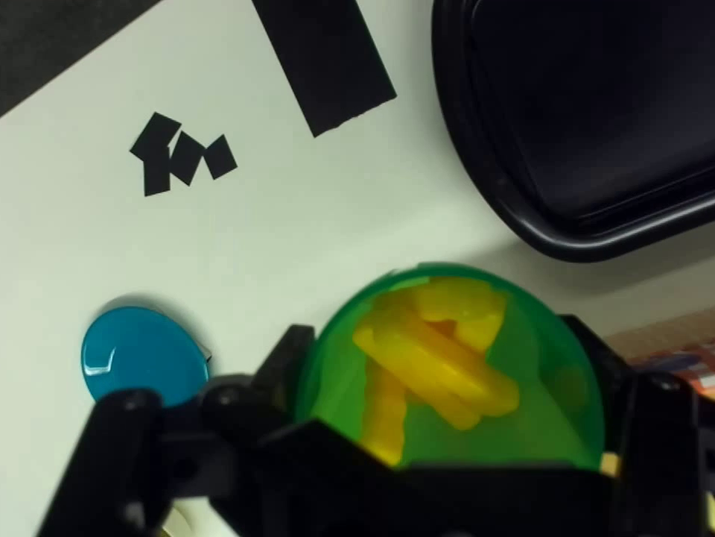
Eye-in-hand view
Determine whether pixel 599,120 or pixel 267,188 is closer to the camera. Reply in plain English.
Pixel 599,120 sits closer.
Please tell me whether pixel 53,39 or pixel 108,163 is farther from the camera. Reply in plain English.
That would be pixel 53,39.
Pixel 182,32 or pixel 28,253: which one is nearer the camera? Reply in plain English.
Pixel 182,32 sits closer.
